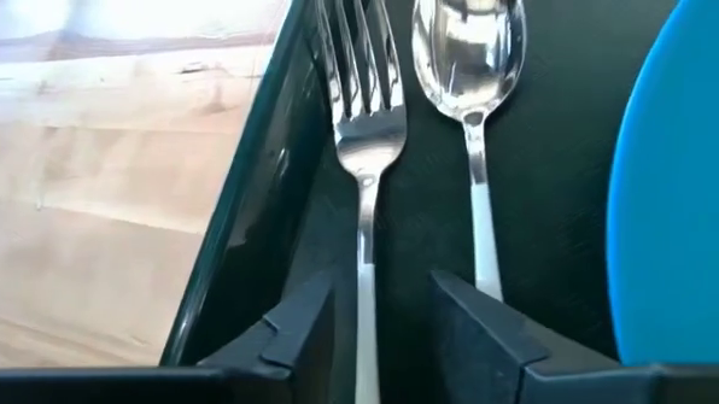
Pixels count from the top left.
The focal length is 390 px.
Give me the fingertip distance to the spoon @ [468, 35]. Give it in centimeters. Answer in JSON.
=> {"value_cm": 8.3}
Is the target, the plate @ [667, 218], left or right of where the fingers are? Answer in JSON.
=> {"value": "right"}
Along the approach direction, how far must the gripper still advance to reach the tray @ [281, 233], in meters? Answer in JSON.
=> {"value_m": 0.031}
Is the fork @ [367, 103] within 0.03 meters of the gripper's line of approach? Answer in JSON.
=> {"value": false}
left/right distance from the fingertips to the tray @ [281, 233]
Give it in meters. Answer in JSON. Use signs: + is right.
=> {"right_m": -0.033}
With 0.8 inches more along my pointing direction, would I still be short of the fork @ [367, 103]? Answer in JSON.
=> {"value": true}
